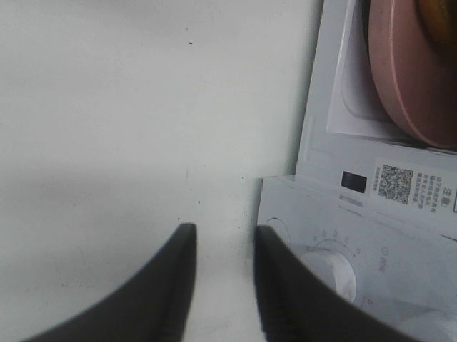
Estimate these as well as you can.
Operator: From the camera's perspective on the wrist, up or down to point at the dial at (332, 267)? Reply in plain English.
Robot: Nudge it down.
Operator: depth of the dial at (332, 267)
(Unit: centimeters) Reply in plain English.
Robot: Maybe 21.6 cm.
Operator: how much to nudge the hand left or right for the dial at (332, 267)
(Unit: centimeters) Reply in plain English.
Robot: 6.4 cm right, roughly.
